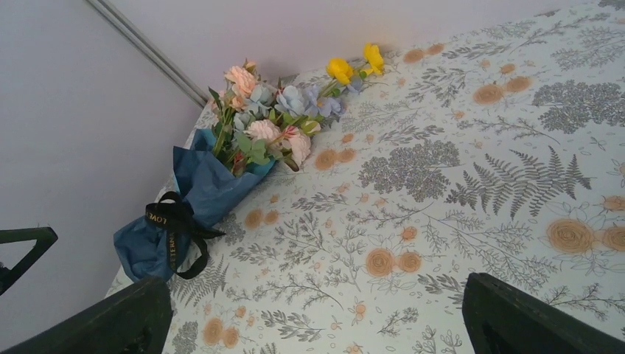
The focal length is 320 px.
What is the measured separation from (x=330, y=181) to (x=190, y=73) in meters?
0.578

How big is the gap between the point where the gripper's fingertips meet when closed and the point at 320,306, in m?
0.369

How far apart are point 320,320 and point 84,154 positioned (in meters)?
0.627

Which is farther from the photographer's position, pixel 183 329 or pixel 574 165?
pixel 183 329

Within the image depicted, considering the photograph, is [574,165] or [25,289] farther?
[25,289]

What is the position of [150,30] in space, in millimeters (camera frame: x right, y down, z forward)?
(-397, -363, 762)

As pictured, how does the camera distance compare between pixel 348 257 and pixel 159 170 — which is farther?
pixel 159 170

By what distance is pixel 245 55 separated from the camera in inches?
30.07

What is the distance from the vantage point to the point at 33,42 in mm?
620

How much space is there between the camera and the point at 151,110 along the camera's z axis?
0.821m

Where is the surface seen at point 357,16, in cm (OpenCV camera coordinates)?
(8.4, -31.1, 60.0)

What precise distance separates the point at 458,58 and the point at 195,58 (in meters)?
0.629

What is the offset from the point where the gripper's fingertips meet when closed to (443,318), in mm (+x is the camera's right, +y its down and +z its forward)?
(145, 124, 262)

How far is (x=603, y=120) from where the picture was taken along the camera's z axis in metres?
0.383

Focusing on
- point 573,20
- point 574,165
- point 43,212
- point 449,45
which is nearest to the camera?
point 574,165

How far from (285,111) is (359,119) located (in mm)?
137

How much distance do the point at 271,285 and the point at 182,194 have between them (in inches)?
10.80

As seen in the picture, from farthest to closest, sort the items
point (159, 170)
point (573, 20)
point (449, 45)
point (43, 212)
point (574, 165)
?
point (159, 170)
point (43, 212)
point (449, 45)
point (573, 20)
point (574, 165)

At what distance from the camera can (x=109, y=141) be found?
733mm

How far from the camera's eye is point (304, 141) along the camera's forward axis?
22.39 inches

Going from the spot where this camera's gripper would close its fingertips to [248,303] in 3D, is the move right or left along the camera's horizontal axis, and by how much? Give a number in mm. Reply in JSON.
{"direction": "left", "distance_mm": 104}

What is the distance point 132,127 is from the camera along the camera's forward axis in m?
0.779

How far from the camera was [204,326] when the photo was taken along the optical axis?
51.4cm

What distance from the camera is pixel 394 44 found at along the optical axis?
24.98 inches

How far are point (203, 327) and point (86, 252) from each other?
1.221 ft

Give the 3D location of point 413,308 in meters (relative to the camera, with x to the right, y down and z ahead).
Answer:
(0.120, 0.155, 0.378)

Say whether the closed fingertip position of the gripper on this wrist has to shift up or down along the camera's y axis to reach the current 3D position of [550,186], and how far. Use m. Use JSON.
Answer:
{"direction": "up", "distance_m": 0.026}
